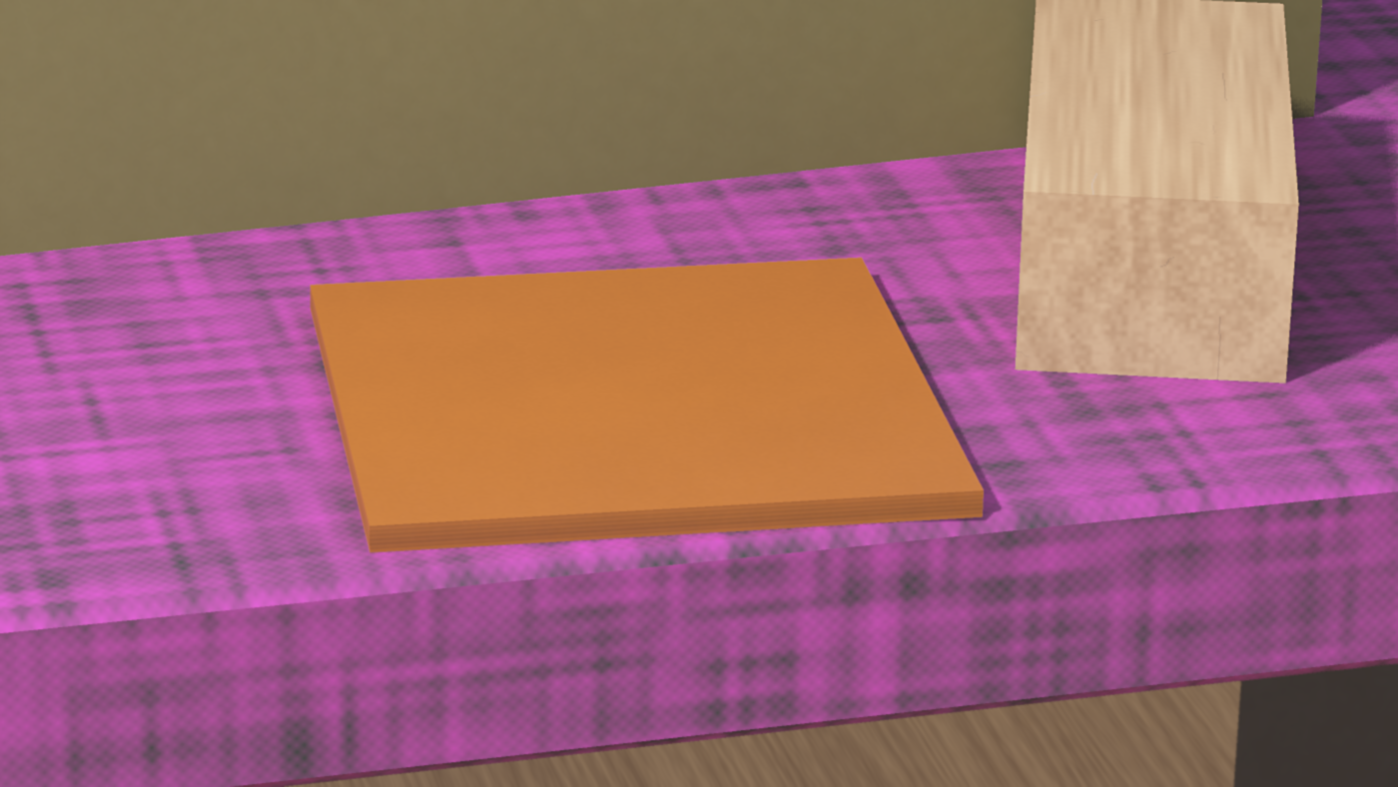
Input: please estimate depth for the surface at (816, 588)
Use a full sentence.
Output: From the lens, the surface at (816, 588) is about 64.7 centimetres away.
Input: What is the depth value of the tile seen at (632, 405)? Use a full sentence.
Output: The camera is separated from the tile seen at (632, 405) by 67.2 centimetres.
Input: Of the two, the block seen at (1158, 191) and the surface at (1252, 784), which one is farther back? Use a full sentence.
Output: Checking the block seen at (1158, 191) against the surface at (1252, 784), the farther from the camera turns out to be the surface at (1252, 784).
